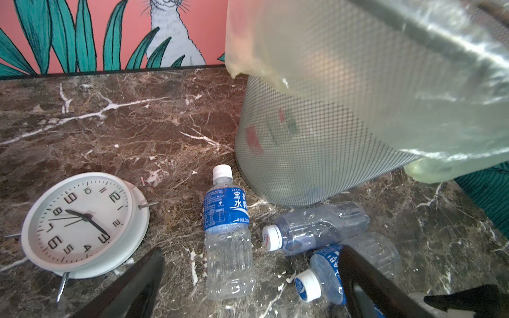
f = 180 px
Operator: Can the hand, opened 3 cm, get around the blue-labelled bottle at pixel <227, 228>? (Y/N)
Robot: N.
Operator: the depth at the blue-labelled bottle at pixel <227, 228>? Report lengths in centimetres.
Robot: 22.7
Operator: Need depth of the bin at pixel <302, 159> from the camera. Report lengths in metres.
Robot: 0.202
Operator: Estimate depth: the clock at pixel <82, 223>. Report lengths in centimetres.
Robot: 20.7
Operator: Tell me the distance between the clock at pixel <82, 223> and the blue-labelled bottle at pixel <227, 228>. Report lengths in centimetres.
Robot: 16.7
